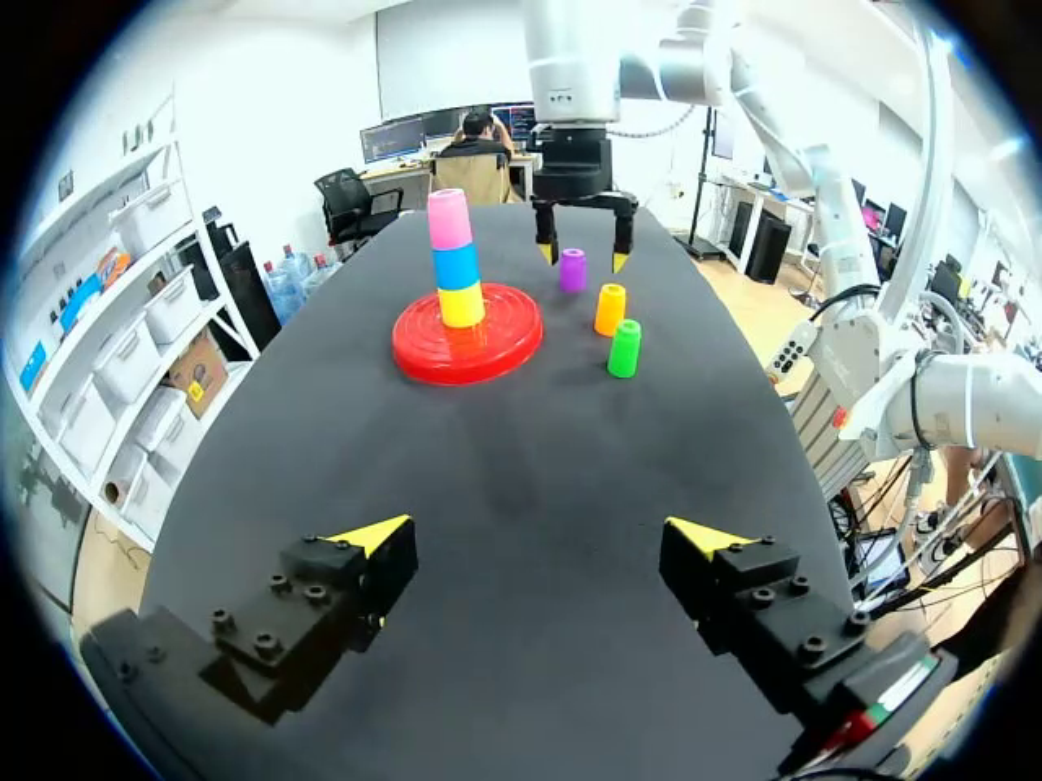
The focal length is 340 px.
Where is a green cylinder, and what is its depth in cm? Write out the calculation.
Position in the image: (624, 353)
Edge pixels: (620, 376), (631, 320)
Apparent size = sqrt((631 - 620)**2 + (376 - 320)**2) = 57 px
True size ~ 5.5 cm
Distance = focal length * true size / apparent size = 340 * 5.5 / 57 = 32.8 cm
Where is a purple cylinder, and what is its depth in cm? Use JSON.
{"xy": [573, 259], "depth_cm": 42.4}
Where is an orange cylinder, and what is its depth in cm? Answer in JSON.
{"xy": [612, 293], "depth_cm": 35.0}
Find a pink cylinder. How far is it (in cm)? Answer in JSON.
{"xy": [446, 204], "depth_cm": 26.9}
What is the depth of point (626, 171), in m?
2.745
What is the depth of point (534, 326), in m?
0.361
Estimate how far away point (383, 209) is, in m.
2.621
